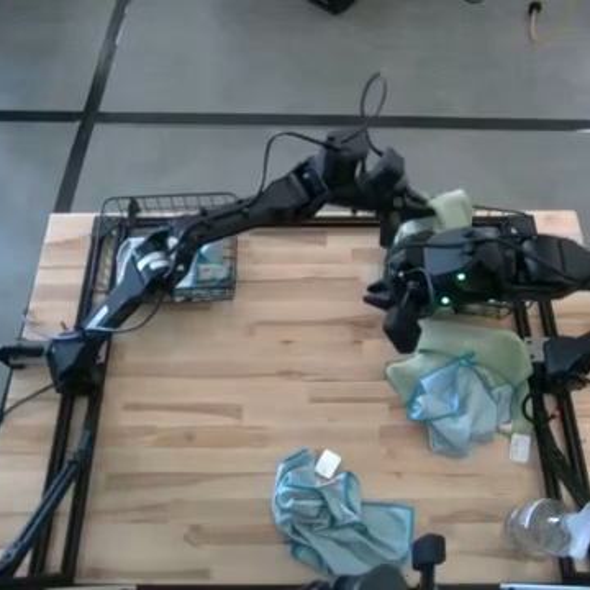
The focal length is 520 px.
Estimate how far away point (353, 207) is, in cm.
86.4
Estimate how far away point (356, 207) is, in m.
0.863
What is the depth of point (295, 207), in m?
0.813
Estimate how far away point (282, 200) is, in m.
0.816
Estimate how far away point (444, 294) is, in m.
0.673
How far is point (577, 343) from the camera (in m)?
0.877
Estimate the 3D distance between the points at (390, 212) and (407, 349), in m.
0.245
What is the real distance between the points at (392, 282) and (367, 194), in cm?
17.1
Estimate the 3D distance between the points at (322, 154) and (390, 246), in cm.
18.1
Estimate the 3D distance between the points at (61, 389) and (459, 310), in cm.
70.7
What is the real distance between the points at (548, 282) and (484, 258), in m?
0.089
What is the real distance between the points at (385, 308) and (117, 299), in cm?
43.4
